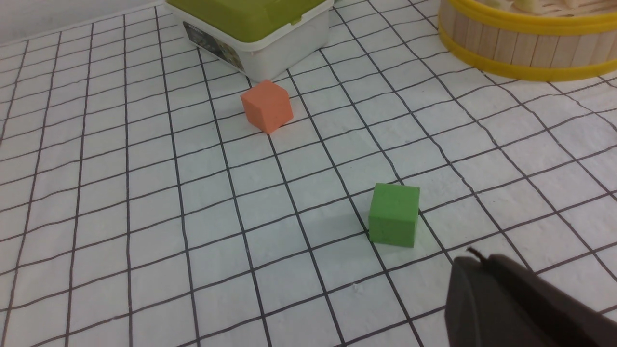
distance from the point at x=291, y=112 to the green cube @ x=394, y=214 is roughly 7 inches
From where the picture was taken, the green cube @ x=394, y=214 is about 13 inches away.
The point at x=401, y=85 sits 19 inches from the camera.
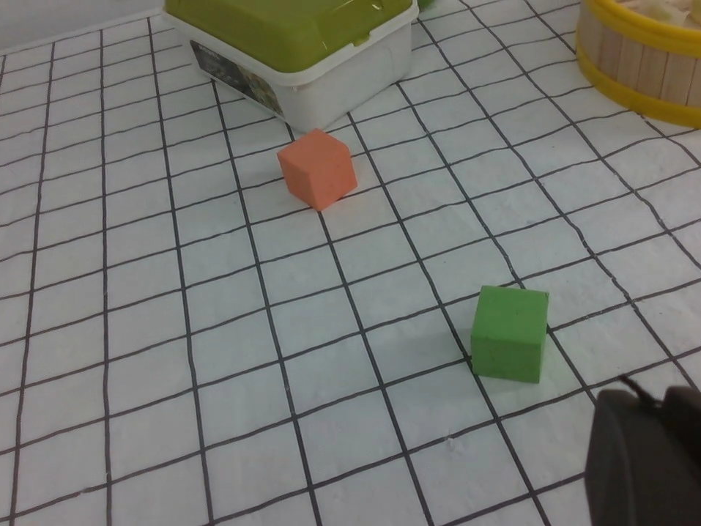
distance from the green cube @ x=510, y=335 to the point at x=269, y=286 is roughly 6 inches
From where the picture was taken, the green cube @ x=510, y=335 is about 13 inches away.
The point at x=575, y=291 sits 15 inches from the camera.
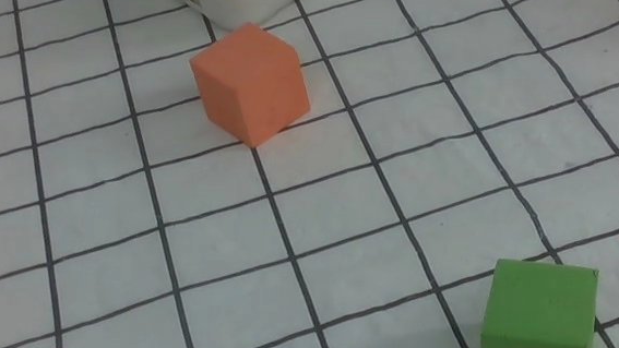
distance from the point at x=389, y=26 to the green cube @ x=537, y=332 is roughly 9 inches
From where the picture was taken, the green cube @ x=537, y=332 is about 12 inches away.
The point at x=389, y=26 sits 20 inches from the camera.
